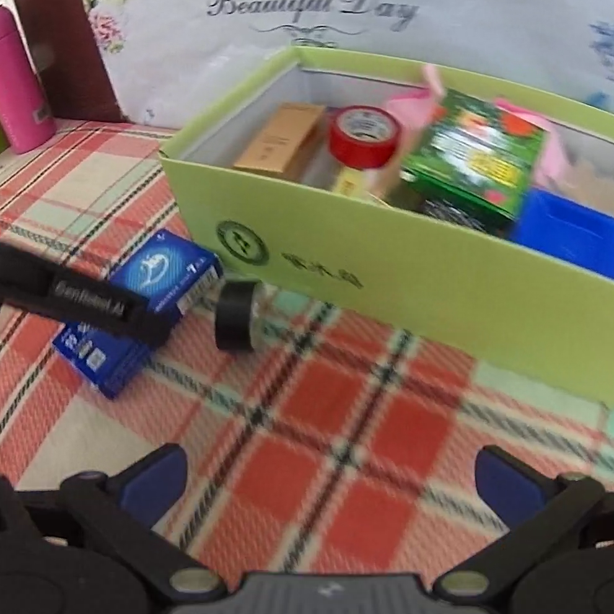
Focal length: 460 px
Is it left or right that the pink bottle at <16, 95> needs to move in order to be horizontally centred in the image? right
To reach the pink bottle at <16, 95>, which way would the black tape roll at <236, 316> need to slide across the image, right or left? left
Which way across the photo must the green packet at <474, 160> be dragged so that it reaches the pink bottle at <16, 95>? Answer right or left. left
To get to the red tape roll at <364, 137>, does the black tape roll at <236, 316> need to travel up or down in the frame? up
If the robot picked up the pink bottle at <16, 95>, would it need to carry it left or right to reach the red tape roll at <364, 137>? right
